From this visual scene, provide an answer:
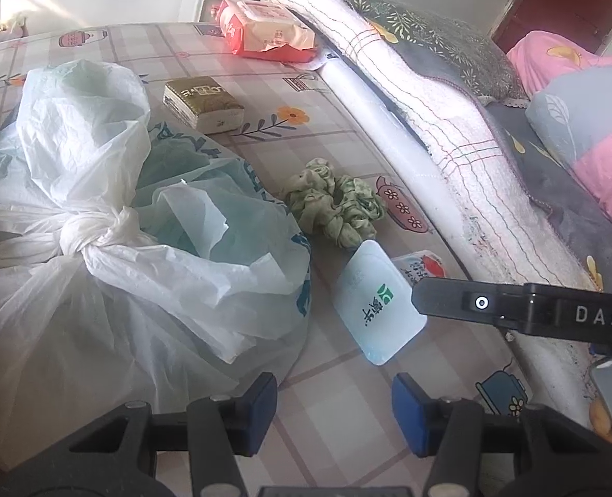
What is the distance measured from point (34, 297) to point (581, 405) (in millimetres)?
371

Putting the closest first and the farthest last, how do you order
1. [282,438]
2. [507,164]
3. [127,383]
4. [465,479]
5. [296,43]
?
[465,479] → [127,383] → [282,438] → [507,164] → [296,43]

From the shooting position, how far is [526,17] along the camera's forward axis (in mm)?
2044

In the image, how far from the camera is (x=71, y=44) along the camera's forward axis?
0.42m

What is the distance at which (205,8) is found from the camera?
1.39 metres

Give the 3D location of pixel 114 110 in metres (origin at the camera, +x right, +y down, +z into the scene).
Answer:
(-0.093, -0.069, 0.163)

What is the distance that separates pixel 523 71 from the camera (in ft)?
2.42

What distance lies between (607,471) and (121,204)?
17.6 cm

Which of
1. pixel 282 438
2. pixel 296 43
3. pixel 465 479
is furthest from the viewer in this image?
pixel 296 43

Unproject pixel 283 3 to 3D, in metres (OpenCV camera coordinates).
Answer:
(-0.046, -0.428, 0.577)

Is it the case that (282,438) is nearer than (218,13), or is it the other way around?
(282,438)

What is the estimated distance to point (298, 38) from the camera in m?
0.48

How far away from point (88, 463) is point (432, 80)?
48.0 cm

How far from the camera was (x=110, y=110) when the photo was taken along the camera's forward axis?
16.1cm

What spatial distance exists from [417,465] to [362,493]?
0.583ft

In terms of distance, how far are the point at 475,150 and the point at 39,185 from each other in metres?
0.37

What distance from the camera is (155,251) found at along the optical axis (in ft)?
0.46

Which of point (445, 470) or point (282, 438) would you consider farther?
point (282, 438)

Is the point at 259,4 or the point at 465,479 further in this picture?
the point at 259,4

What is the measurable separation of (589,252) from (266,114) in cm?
39.0

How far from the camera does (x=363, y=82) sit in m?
0.47

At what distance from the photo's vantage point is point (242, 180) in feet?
0.70

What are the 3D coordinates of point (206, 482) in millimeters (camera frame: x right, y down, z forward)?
(-19, 42, 60)
